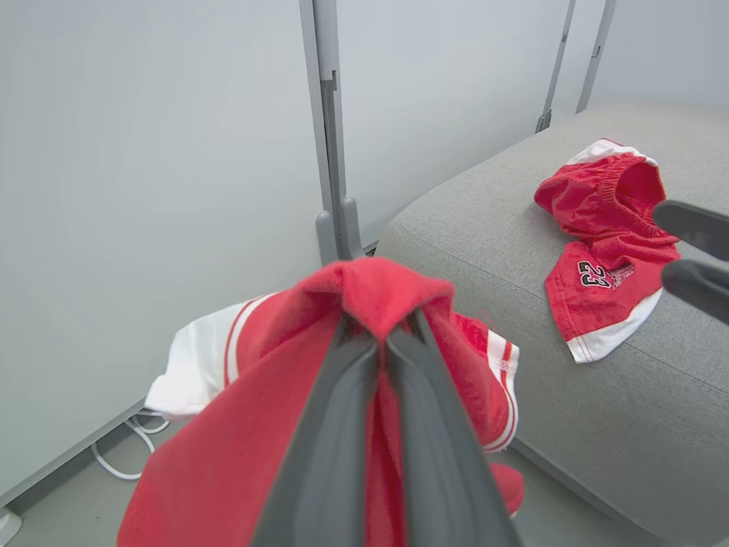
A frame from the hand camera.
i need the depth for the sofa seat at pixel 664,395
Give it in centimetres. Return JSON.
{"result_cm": 34}

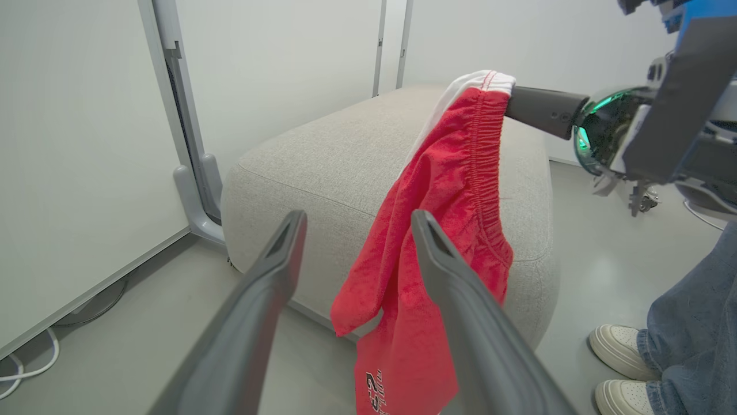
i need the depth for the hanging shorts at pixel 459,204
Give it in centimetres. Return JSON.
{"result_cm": 17}

